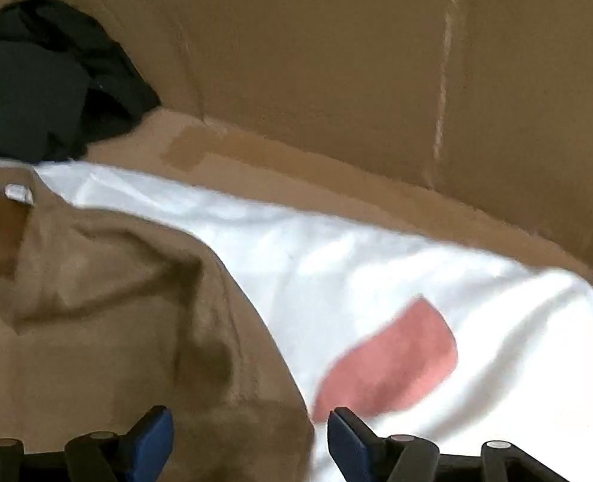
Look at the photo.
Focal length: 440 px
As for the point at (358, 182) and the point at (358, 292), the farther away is the point at (358, 182).
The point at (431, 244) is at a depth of 25 cm.
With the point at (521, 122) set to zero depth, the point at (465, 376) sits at -4 cm.
